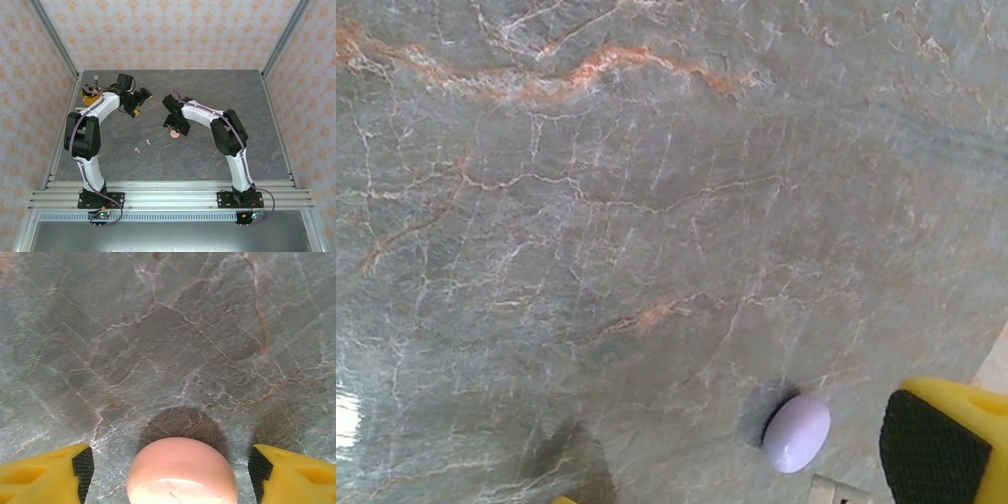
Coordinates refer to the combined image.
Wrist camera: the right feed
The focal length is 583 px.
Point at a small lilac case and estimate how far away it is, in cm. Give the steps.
Pixel: (797, 432)
Edges: (771, 466), (820, 399)
Apparent span = sqrt((820 - 771)^2 + (466 - 399)^2) = 83 px
True span ≈ 4.9 cm
Distance from the camera = focal length * true span / apparent span = 583 * 4.9 / 83 = 34.4 cm
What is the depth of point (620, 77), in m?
0.191
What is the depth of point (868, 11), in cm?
26.1
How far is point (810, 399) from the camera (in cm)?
35.0
